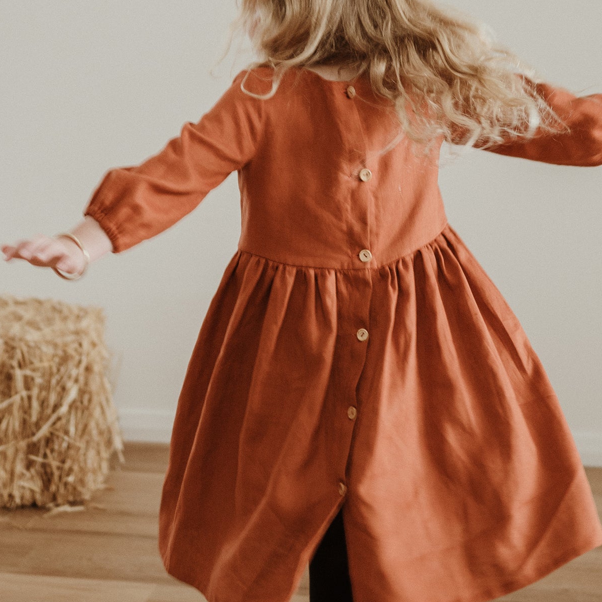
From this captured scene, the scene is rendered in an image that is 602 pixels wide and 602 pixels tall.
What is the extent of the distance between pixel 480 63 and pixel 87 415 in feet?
4.62

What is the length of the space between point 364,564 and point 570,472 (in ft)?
0.91

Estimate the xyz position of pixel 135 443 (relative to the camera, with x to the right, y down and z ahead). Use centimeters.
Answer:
(-45, 39, 285)

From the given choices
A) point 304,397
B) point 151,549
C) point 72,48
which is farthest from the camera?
point 72,48

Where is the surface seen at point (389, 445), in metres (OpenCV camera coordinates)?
(0.10, 0.17, 1.19)

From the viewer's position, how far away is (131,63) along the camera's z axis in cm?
271

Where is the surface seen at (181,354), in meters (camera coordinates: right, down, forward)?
(-0.33, 0.15, 2.83)

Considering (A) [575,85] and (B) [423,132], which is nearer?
(B) [423,132]

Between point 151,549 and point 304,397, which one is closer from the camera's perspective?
point 304,397

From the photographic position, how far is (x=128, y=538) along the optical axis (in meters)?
2.20

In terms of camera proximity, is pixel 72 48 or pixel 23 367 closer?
pixel 23 367

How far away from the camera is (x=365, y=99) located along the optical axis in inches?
48.8

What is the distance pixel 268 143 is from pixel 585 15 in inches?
58.1

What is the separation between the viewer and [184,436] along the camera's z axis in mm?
1363

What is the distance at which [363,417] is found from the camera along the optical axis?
1197mm

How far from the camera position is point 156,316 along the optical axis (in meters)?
2.82

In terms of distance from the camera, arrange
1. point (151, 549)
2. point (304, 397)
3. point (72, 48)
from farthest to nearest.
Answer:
point (72, 48) → point (151, 549) → point (304, 397)

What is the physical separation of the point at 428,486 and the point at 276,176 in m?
0.41

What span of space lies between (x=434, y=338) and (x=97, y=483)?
4.60 ft

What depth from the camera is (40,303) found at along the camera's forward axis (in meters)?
2.62

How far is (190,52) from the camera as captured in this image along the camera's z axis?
105 inches

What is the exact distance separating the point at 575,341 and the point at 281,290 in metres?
1.51

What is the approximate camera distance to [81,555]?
211cm
